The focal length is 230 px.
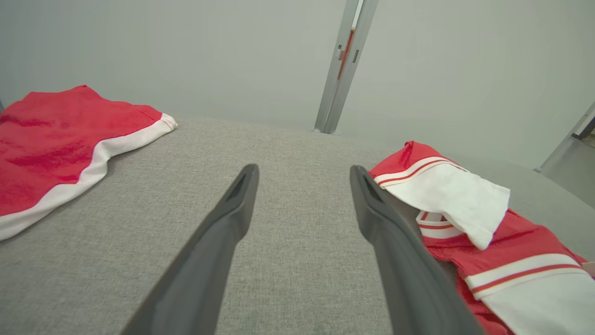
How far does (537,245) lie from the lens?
0.658 feet

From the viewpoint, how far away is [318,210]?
252 millimetres

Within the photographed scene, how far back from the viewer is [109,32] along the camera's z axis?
557 mm

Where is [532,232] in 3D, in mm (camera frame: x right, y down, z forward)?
(236, 72, 216)

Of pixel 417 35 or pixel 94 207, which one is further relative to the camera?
pixel 417 35

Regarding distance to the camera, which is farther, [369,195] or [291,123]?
[291,123]

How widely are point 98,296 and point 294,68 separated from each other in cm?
62.8

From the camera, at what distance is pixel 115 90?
25.03 inches

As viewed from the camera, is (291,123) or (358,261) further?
(291,123)

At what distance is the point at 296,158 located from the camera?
333 mm

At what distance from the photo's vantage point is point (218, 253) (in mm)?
69

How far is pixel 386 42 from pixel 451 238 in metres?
0.59

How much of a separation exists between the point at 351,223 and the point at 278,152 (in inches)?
5.80

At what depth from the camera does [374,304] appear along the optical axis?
182 millimetres

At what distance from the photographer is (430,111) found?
76.1 cm

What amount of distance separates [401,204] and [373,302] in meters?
0.13

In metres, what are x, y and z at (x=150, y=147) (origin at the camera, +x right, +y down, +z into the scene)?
(-0.190, -0.017, 0.293)

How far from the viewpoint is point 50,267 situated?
0.16 meters

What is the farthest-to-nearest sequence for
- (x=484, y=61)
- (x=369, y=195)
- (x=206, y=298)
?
(x=484, y=61) → (x=369, y=195) → (x=206, y=298)

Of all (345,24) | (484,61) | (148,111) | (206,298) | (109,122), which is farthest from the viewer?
(484,61)

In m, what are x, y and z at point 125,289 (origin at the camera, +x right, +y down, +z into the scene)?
(-0.123, 0.092, 0.157)

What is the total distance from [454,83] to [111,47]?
3.280 feet

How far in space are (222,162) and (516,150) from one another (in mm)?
1144
